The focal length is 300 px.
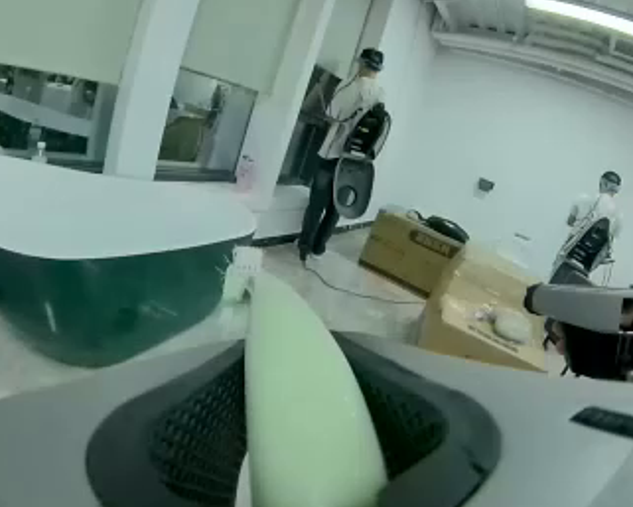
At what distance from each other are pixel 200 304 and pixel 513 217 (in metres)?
3.26

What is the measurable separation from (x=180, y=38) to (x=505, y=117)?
3.30 metres

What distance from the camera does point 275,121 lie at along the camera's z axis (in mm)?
1821

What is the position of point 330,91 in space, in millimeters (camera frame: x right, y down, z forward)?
(141, -1417, 2371)

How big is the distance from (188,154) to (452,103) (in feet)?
9.68

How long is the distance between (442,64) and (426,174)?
1355 mm

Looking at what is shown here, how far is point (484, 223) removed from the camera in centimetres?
319.3

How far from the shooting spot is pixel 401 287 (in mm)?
2504

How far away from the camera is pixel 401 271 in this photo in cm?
249.0

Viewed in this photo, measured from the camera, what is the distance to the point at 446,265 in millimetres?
2325

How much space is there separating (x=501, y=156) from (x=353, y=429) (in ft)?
12.06

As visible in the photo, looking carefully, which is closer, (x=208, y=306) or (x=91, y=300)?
(x=91, y=300)

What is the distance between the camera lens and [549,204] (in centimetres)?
279.9

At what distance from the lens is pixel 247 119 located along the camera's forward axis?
1.98 meters

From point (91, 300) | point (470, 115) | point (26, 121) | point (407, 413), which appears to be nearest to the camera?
point (407, 413)

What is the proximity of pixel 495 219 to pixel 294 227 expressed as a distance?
2.29 m

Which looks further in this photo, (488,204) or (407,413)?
(488,204)

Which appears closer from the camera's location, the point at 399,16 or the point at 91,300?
the point at 91,300

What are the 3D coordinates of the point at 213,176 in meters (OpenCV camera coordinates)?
(-0.719, -0.522, 1.955)

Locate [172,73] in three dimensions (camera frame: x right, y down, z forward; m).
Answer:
(-0.664, -0.802, 1.103)

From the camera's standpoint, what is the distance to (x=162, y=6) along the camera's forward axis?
2.898 feet

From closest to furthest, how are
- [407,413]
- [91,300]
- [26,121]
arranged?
[407,413] → [91,300] → [26,121]

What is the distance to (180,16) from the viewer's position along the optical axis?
0.97 meters
